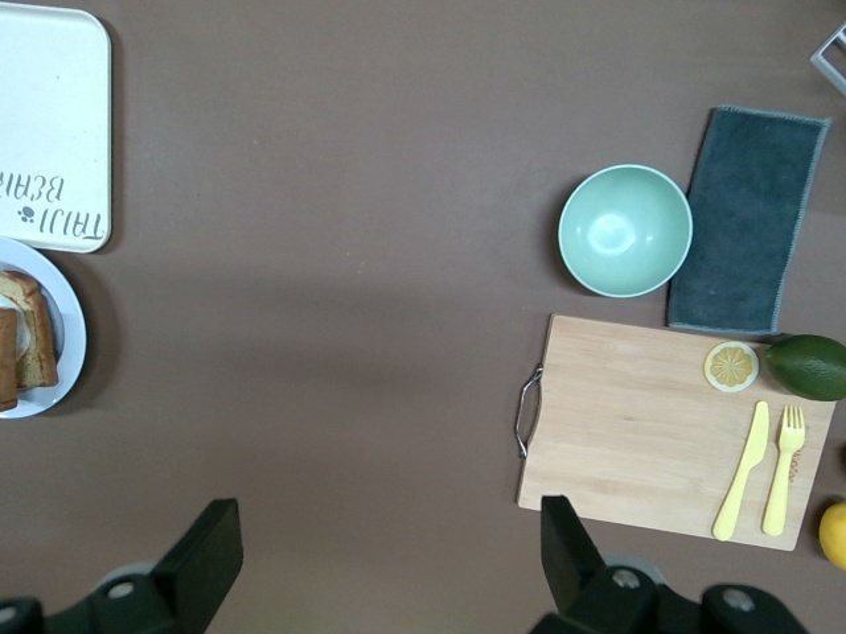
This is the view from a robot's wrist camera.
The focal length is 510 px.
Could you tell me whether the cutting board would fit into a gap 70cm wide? Yep.
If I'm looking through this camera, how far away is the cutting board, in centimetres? 58.5
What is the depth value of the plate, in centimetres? 58.8
